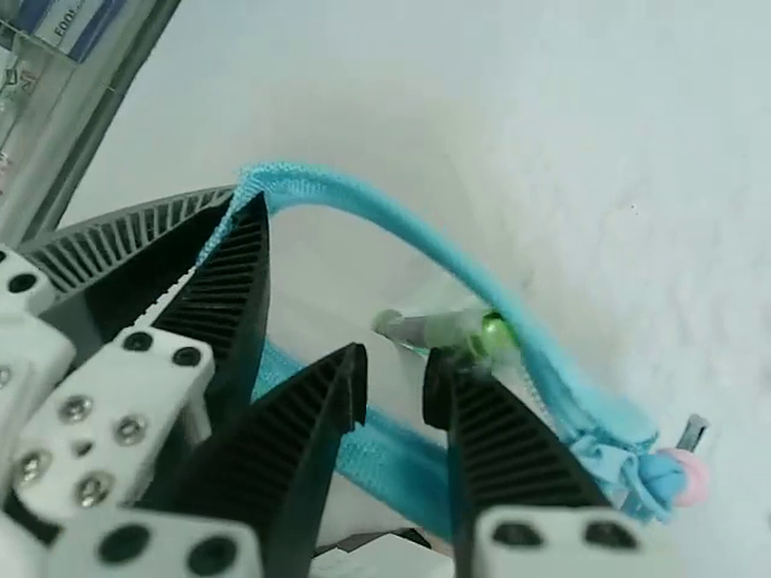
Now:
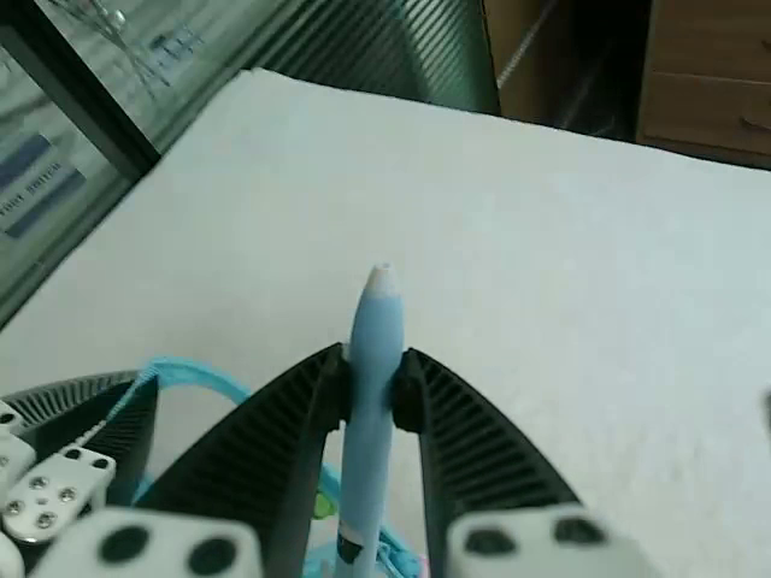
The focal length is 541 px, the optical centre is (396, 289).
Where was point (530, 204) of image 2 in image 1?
out of view
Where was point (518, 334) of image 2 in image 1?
[741, 99]
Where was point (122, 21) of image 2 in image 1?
out of view
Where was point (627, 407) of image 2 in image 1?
out of view
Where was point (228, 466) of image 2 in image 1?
on the gripper
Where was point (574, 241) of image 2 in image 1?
out of view
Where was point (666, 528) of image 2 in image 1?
out of view
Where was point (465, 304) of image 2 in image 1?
[652, 64]
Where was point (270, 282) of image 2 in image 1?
[368, 73]
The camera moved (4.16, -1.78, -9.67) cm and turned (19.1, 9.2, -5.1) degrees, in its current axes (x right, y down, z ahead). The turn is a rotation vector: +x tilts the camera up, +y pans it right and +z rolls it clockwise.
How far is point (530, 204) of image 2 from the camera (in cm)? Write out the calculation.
In image 1: out of view, so can't triangulate
Estimated depth ≈ 49.2 cm
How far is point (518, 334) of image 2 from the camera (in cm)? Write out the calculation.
In image 1: (741, 99)
Lens distortion: small
Corrected for the turn = (741, 99) rotated by (-19.1, -9.2, 5.1) degrees = (622, 317)
Parallax in x = 622 − 518 = 104 px
Pixels from centre = 622 − 396 = 226 px
Depth = (focal length × move right − pixels from centre × move ahead) / parallax = (541 × 4.16 − 226 × (-9.67)) / 104 = (2250.56 − (-2185.42)) / 104 = 4435.98 / 104 = 42.7 cm
